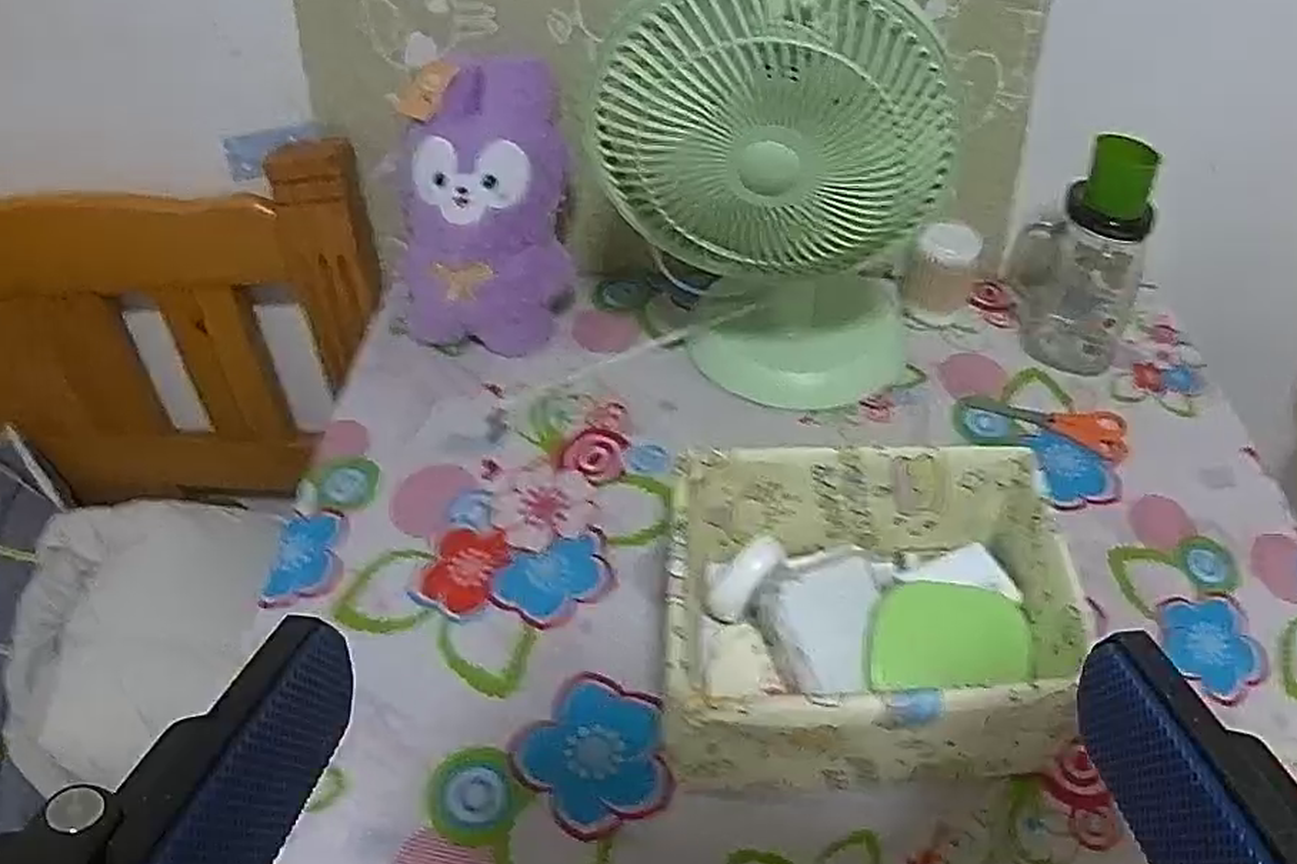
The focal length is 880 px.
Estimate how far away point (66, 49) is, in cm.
58.7
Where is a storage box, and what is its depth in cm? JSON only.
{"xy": [893, 499], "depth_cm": 48.1}
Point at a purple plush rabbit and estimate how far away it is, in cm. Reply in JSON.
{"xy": [487, 163], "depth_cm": 61.9}
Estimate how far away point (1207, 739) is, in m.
0.079
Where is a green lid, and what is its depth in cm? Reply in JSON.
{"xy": [1123, 170], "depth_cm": 56.5}
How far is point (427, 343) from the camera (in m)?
0.690
